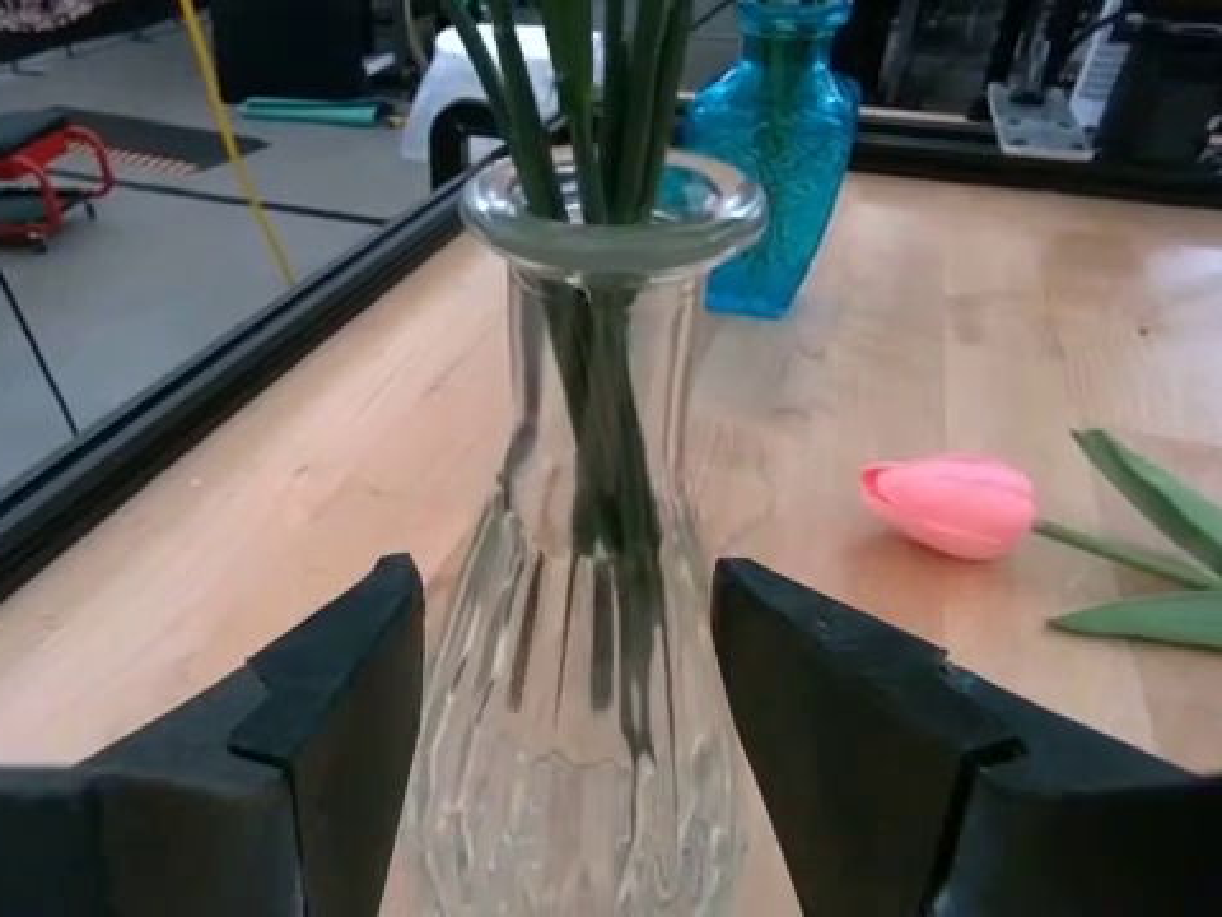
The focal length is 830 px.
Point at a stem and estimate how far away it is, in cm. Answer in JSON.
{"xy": [1129, 556], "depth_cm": 24.3}
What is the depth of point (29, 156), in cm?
260.4
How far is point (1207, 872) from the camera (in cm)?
4.1
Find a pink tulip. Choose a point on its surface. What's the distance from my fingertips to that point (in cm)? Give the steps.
Where the fingertips would meet: pixel (574, 611), depth ≈ 11.0 cm
Pink tulip: pixel (953, 497), depth ≈ 23.6 cm
Forward = object depth - fingertip depth = 23.6 - 11.0 = 12.6 cm
Right of the fingertips ≈ 12.1 cm
Down from the fingertips ≈ -1.0 cm
Distance = sqrt(forward^2 + right^2 + down^2) = sqrt(12.6^2 + 12.1^2 + (-1.0)^2) = 17.5 cm
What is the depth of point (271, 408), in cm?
32.5
